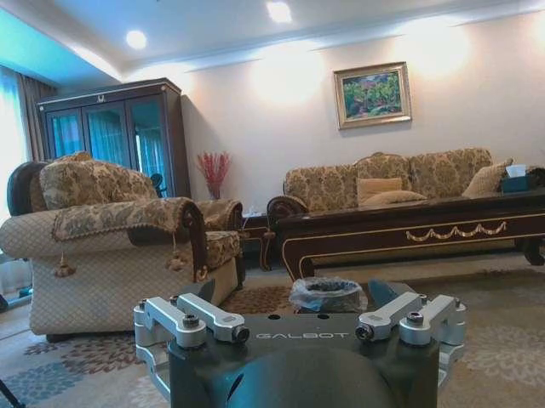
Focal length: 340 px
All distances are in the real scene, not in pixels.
What's the distance between the spot at (x=32, y=106) and the spot at (x=186, y=138)?
1.73 m

Out of the spot at (x=387, y=169) and the spot at (x=509, y=266), which one is the farther away?
the spot at (x=387, y=169)

How much distance separates the camera from the spot at (x=516, y=323)?
1.37 m

Of the spot at (x=186, y=138) and the spot at (x=381, y=187), which sits deeper in the scene?
the spot at (x=186, y=138)

What depth would a depth sensor at the camera report for the spot at (x=32, y=106)?
3.75 m

Quick one: depth of the spot at (x=284, y=19)?
3.54 m

